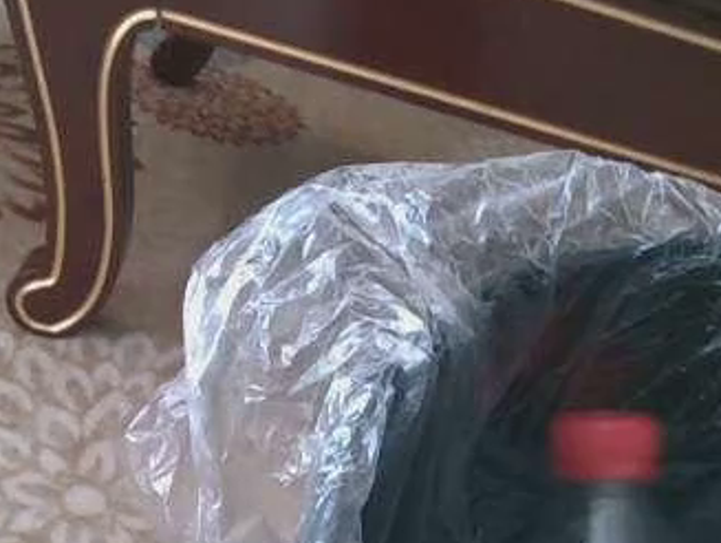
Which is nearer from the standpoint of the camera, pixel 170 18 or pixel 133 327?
pixel 170 18

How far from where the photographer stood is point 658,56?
0.657m

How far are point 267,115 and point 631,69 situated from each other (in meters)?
0.776

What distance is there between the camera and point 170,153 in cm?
114.5

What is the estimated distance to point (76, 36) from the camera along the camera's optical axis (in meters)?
0.638

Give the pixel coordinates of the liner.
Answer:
[393, 277]

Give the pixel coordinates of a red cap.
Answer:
(611,446)

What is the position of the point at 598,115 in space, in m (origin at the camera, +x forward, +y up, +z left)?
(0.680, 0.112, -0.173)

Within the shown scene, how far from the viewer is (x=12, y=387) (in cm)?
70.2

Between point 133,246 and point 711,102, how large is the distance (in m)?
0.571

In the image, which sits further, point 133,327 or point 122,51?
point 133,327

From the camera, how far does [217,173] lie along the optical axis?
1139mm

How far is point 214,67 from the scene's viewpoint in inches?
57.22

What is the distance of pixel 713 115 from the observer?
68.1 cm

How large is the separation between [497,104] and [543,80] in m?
0.036

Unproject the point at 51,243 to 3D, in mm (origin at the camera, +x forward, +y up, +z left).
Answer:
(731, 24, 266)

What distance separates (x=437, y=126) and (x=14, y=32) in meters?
0.983

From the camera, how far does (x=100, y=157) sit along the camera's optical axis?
0.687m
